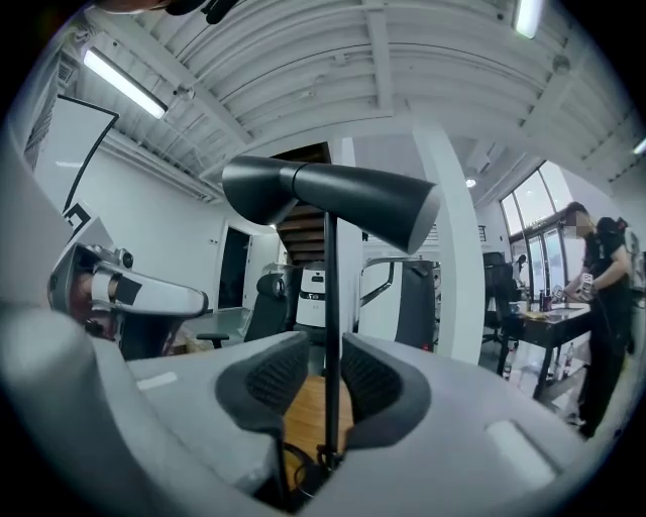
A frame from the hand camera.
From where the picture was taken, the stem located at (330, 293) is about 11.0 cm away.
Taking point (405, 198) as the reference, point (388, 126) is farther away by 112.5 cm.
Looking through the camera, point (268, 165) is about 16.7 cm away.
The front-to-back separation from point (425, 163) back to point (197, 264) is 144.1 cm.
Relative to the camera, point (198, 188) sits at a depth of 208.5 cm.
In the real scene, point (388, 126) and the stem located at (330, 293) are separated by 185.2 cm, point to point.
